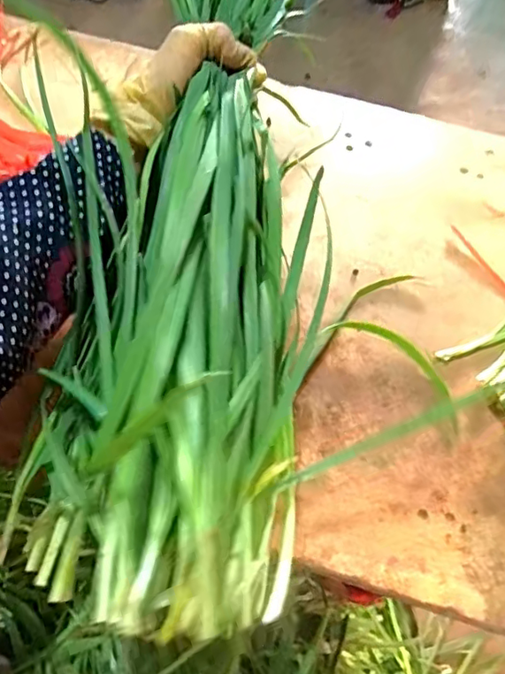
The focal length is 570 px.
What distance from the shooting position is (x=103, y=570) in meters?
0.288

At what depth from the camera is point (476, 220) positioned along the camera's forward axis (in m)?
0.547

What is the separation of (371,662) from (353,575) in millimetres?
519

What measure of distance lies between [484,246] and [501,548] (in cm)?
26.4

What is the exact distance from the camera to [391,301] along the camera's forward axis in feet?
1.606

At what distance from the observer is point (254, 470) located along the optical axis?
317 mm

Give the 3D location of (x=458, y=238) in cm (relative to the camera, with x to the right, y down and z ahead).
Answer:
(18.2, -8.7, 53.3)

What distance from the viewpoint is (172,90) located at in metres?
0.375

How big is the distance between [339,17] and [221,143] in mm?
1679

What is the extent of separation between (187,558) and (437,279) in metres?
0.334

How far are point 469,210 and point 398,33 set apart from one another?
4.878 feet

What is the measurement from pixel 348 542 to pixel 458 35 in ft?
5.984

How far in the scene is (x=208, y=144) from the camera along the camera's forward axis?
0.357 m

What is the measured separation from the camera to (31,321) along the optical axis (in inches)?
12.76

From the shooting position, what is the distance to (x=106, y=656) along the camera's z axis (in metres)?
0.422

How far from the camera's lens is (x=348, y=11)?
1.810 meters

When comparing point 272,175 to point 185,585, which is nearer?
point 185,585

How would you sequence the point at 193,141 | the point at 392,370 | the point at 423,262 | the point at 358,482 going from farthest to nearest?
1. the point at 423,262
2. the point at 392,370
3. the point at 358,482
4. the point at 193,141

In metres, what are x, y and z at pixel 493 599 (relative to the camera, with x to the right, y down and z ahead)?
(0.156, 0.172, 0.382)

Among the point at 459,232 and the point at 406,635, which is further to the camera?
the point at 406,635

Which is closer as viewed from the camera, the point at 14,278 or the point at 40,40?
the point at 14,278

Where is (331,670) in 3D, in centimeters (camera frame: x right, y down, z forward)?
(6.7, 29.0, 48.9)

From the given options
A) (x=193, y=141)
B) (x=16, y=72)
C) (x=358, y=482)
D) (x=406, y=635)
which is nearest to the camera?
(x=193, y=141)
